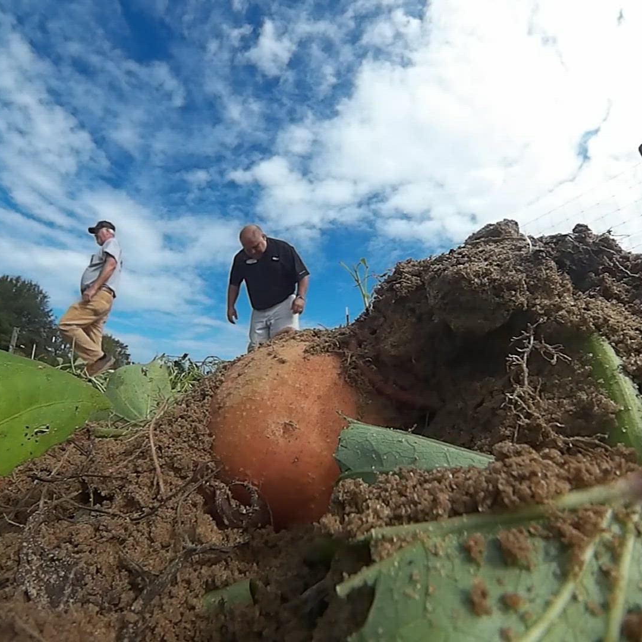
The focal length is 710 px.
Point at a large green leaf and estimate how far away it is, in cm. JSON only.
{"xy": [397, 452], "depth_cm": 27.2}
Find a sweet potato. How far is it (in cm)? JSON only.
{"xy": [282, 427], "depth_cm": 38.8}
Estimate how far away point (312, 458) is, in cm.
38.0
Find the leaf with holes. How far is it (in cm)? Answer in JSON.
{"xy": [512, 585], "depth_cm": 18.6}
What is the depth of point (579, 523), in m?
0.193
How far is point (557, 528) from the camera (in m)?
0.193
